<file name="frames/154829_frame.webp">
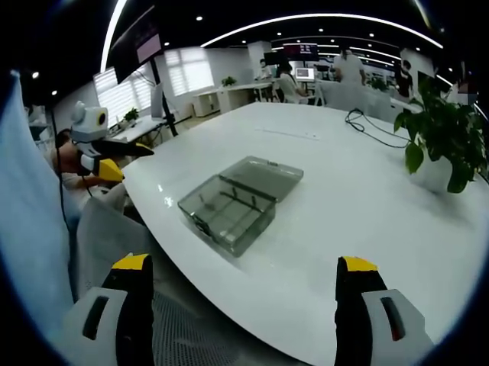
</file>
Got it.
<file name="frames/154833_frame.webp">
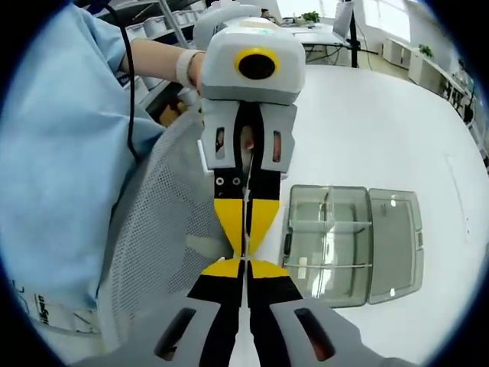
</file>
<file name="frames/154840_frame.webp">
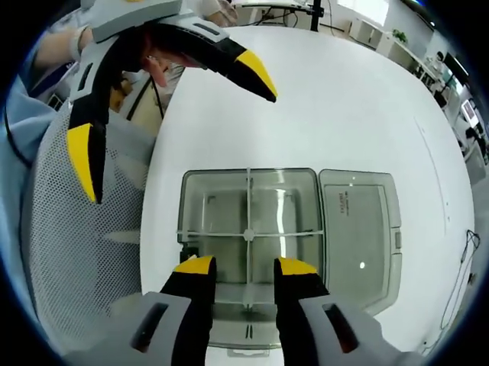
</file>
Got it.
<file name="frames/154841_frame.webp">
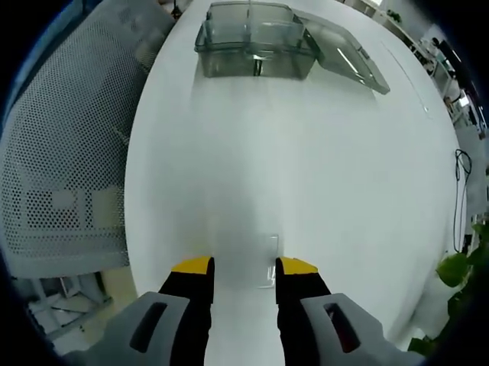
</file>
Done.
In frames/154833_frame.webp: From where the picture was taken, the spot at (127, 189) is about 17.0 cm away.
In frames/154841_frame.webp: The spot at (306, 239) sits 12.1 cm from the camera.
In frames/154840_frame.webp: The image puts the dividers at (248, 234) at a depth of 11.2 cm.
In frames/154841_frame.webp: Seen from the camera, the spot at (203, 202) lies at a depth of 12.4 cm.
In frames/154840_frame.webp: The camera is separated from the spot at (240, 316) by 12.9 cm.
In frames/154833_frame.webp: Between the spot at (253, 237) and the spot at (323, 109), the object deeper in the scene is the spot at (323, 109).
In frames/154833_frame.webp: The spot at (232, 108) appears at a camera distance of 11.9 cm.
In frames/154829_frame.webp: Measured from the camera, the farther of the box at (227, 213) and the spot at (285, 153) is the spot at (285, 153).
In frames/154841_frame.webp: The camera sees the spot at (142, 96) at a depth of 13.8 cm.
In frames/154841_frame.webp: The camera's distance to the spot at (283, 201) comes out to 12.5 cm.
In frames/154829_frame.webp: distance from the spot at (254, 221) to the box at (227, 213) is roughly 9.8 cm
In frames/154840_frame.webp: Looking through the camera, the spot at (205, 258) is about 10.1 cm away.
